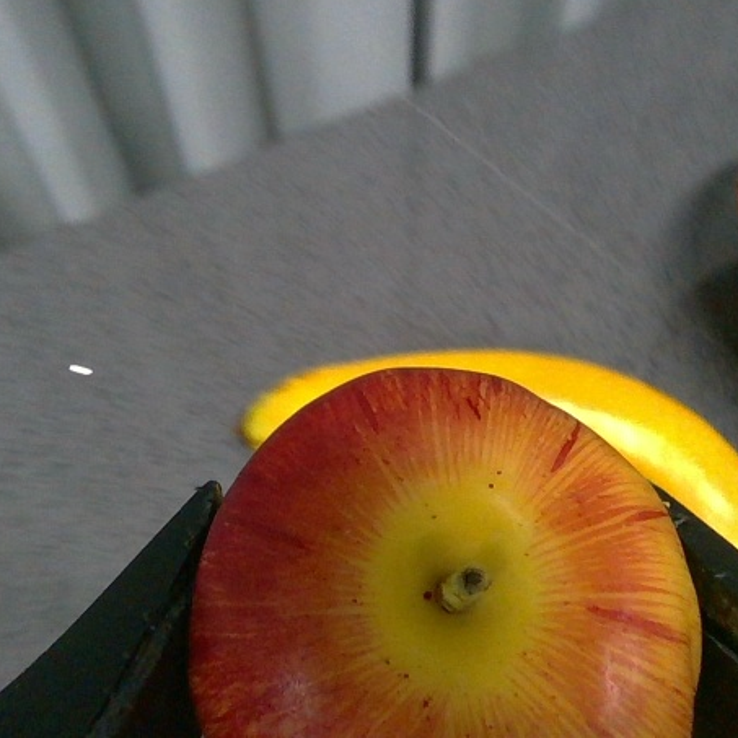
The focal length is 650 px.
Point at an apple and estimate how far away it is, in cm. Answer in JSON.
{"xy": [434, 559], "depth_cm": 7.2}
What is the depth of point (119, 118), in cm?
36.2
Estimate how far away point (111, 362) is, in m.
0.293
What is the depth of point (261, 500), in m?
0.075
